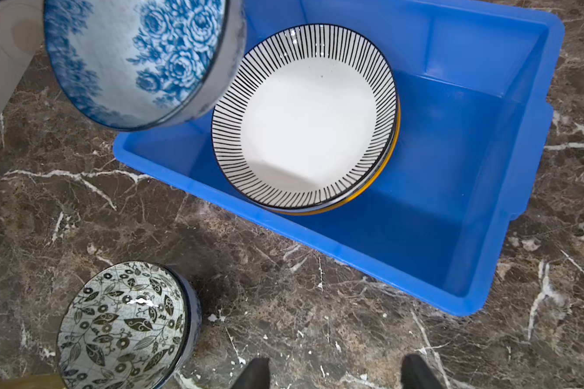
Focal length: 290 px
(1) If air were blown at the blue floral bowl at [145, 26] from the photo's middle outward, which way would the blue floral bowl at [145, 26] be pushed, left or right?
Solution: Left
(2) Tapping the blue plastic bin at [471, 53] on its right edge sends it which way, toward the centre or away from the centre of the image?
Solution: Toward the centre
